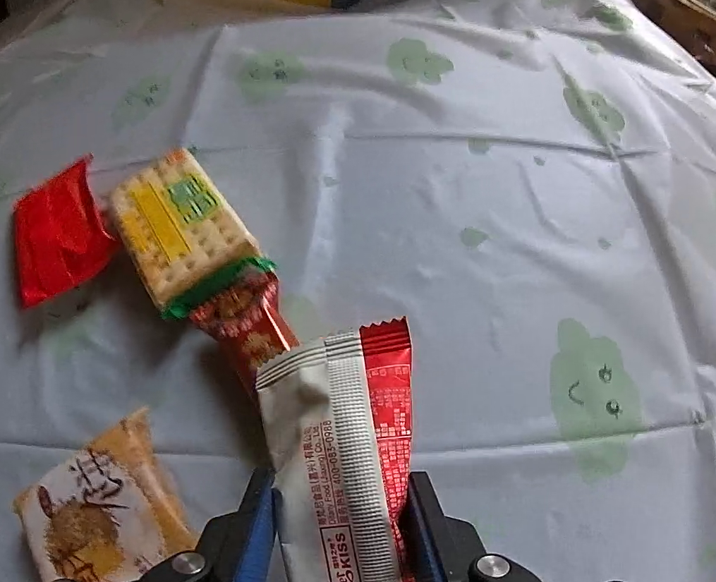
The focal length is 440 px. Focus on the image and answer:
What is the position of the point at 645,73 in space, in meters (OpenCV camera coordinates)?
(0.255, -0.209, 0.291)

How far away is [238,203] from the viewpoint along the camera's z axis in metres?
0.204

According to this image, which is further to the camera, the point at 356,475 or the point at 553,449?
the point at 553,449

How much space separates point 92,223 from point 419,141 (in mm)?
174

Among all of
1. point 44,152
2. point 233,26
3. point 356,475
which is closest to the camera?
point 356,475

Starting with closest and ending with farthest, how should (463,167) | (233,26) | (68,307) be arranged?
(68,307), (463,167), (233,26)

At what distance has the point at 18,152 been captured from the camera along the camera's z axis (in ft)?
0.811

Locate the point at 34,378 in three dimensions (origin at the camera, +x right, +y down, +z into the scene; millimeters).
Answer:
(-150, 34, 158)

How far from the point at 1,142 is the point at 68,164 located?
0.120m

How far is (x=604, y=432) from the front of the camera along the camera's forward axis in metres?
0.146

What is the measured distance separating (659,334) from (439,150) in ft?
0.471

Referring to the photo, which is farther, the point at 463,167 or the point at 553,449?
the point at 463,167

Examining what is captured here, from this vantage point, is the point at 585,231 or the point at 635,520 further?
the point at 585,231

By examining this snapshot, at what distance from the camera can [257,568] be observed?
0.252 feet

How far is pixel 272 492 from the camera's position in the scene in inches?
4.07

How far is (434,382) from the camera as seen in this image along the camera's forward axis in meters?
0.158

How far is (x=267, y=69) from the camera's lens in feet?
0.874

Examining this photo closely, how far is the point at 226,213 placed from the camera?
0.179 metres

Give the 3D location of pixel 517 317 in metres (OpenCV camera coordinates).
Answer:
(0.066, 0.009, 0.172)

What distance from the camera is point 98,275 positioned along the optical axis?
185 mm

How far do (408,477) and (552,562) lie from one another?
7.4 cm

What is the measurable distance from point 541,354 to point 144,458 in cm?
15.4

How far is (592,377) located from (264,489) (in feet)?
0.445
